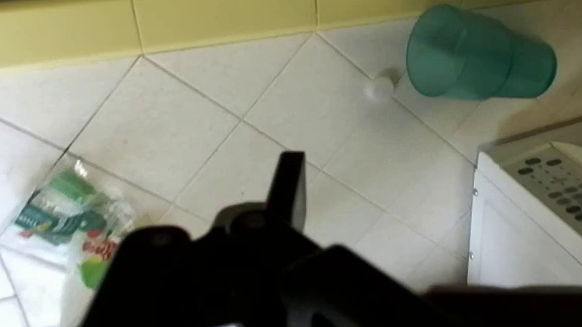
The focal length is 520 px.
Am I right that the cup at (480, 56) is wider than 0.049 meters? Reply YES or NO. YES
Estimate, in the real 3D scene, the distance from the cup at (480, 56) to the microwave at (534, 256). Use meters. 0.229 meters
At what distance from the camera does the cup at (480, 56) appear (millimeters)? 471 millimeters
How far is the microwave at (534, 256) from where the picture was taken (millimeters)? 550 millimeters
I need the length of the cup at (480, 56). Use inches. 6.1 inches
